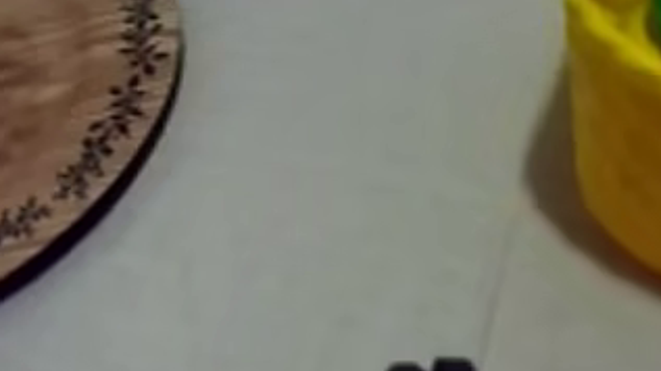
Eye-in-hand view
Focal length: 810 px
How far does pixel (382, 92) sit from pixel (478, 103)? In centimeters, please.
4.5 cm
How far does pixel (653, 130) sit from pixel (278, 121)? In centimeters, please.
17.6 cm
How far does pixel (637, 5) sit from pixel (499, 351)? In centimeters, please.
21.1 cm
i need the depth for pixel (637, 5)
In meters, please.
0.395 m
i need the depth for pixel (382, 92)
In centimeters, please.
38.0 cm
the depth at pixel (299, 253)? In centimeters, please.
32.2 cm
